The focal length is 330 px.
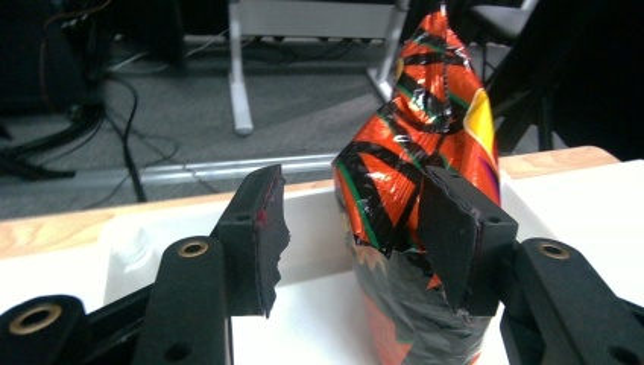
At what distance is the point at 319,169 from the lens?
4.113ft

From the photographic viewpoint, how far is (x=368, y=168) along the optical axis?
138 mm

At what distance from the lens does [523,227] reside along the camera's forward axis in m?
0.259

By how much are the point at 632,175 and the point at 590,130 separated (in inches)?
38.91

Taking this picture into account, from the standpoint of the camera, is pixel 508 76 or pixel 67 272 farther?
pixel 508 76

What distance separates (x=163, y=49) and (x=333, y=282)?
150.7 centimetres

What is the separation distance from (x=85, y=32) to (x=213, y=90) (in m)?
0.555

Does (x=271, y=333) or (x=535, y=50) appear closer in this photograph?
(x=271, y=333)

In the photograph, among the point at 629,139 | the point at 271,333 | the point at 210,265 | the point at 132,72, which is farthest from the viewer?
the point at 132,72

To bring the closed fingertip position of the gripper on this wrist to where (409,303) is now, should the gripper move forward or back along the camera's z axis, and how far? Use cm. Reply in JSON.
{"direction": "forward", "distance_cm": 3.0}

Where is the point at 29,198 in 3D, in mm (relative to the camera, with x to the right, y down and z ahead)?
(-928, 49, 1038)

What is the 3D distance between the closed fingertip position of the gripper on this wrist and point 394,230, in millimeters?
23

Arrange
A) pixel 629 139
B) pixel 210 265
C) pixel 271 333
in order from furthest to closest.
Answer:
pixel 629 139 > pixel 271 333 > pixel 210 265

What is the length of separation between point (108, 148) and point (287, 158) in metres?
0.669

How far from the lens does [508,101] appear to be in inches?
52.55

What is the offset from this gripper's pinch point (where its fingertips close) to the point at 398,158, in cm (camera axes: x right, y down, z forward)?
(2.2, -1.2, 2.5)

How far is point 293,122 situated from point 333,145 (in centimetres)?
21.5

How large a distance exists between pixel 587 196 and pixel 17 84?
5.443ft

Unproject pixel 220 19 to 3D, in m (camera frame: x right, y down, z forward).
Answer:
(-0.521, -0.844, 1.691)

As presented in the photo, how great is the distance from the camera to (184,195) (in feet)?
3.641

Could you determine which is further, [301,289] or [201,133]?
[201,133]

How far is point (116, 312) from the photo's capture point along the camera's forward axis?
6.2cm

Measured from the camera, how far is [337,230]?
258 mm

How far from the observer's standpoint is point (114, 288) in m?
0.182

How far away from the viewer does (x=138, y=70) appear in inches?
61.37

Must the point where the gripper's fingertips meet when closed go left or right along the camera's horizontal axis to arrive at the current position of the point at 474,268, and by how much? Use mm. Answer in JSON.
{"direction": "right", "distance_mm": 26}

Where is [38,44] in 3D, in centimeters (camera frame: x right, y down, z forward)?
(-95.7, -46.6, 110.6)
